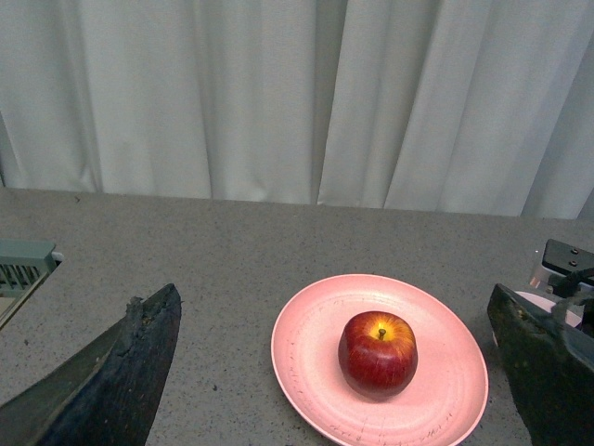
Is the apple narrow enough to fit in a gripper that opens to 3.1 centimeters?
No.
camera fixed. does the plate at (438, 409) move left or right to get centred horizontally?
Left.
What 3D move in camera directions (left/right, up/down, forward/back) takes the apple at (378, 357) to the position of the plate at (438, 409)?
Right by 6.8 centimeters / down by 6.4 centimeters / forward by 3.4 centimeters.
